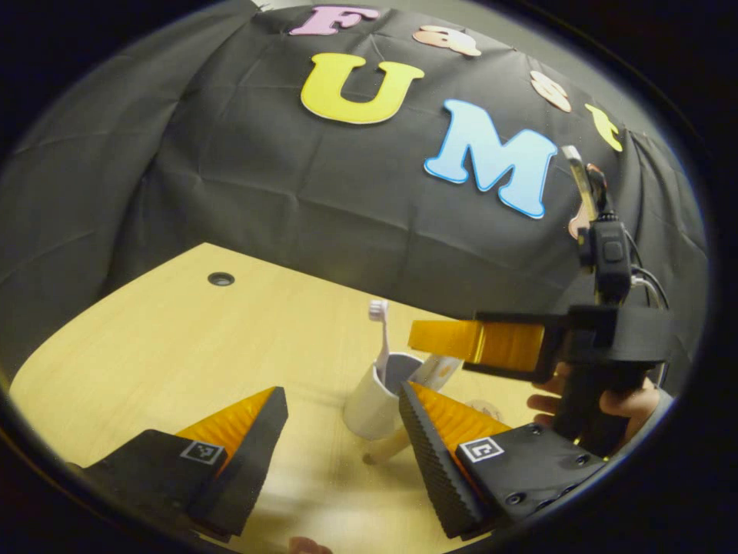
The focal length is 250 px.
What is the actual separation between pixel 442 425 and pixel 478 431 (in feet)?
0.059

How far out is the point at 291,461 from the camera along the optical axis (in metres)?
0.189

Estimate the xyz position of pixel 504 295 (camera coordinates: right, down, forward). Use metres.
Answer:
(0.456, 0.063, 0.735)

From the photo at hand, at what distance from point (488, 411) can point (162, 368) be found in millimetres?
538

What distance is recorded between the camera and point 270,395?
120 millimetres

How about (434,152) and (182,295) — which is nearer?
(182,295)

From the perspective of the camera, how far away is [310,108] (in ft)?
1.678

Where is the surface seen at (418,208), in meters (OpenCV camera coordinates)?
(0.135, -0.205, 0.627)

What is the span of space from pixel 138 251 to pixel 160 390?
2.589 feet

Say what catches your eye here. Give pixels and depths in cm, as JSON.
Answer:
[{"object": "toothpaste tube", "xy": [437, 371], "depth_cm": 19.8}, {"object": "toothbrush", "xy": [383, 355], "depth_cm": 24.6}, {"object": "wooden desktop", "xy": [174, 361], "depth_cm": 24.6}, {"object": "white cup", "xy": [370, 408], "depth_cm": 23.8}]

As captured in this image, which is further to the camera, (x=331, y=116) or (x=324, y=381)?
(x=331, y=116)

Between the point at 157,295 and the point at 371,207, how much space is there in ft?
1.816

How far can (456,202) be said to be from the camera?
621 mm

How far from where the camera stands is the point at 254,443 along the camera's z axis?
7.8cm

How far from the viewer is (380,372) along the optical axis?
25.4 cm

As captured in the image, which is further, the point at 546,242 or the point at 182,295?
the point at 546,242

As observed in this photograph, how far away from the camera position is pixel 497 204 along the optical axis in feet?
2.042

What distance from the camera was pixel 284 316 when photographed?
44.4cm
